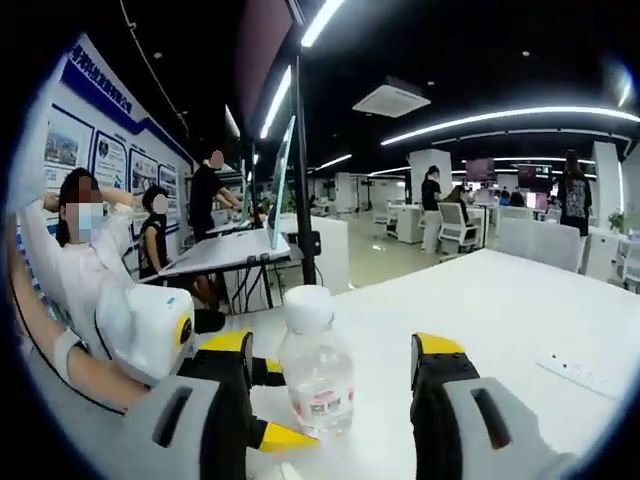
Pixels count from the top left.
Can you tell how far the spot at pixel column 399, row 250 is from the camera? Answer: It's 362.7 centimeters away.
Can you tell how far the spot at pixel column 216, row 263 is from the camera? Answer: It's 33.1 centimeters away.
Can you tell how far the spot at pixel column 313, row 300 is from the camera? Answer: It's 12.6 centimeters away.
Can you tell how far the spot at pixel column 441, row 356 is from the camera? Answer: It's 6.8 centimeters away.
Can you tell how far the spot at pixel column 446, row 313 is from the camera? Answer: It's 36.8 centimeters away.
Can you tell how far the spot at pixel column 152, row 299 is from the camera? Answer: It's 10.4 centimeters away.
